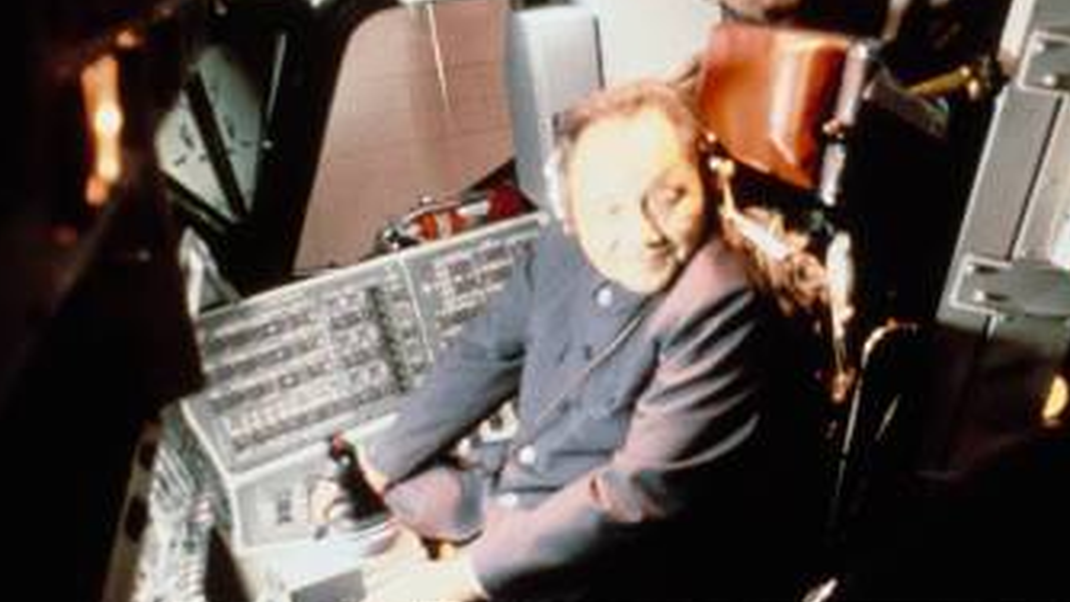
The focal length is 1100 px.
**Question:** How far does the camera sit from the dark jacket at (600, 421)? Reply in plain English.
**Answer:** Roughly 1.26 m from the viewpoint.

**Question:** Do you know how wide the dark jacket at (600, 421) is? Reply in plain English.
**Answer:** It's about 0.47 m across.

